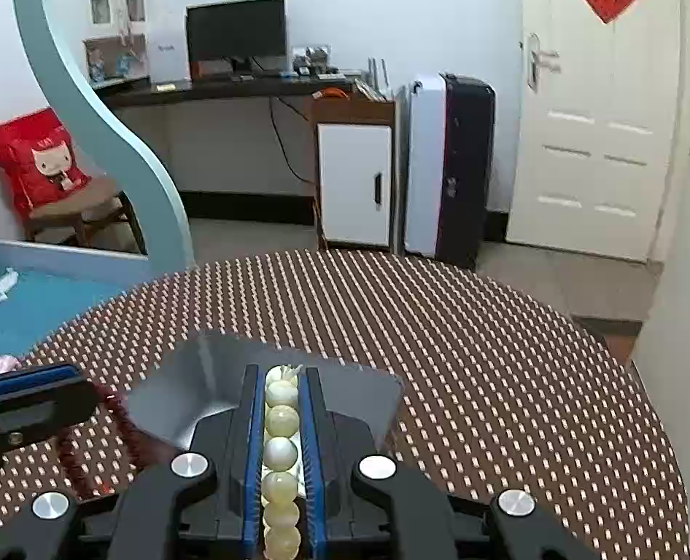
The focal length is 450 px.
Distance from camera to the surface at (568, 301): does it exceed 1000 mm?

yes

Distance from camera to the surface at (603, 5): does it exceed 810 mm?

yes

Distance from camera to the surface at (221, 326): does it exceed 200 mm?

yes

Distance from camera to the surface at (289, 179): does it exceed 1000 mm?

yes

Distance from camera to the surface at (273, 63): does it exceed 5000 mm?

no

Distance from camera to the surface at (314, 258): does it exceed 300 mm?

yes

